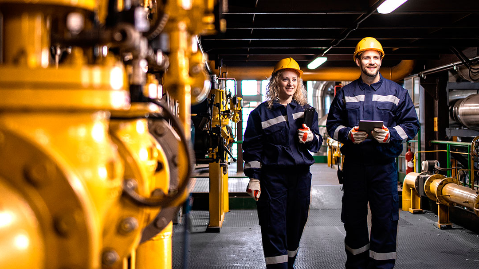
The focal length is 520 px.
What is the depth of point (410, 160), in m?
7.38
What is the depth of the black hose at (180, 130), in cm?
114.9
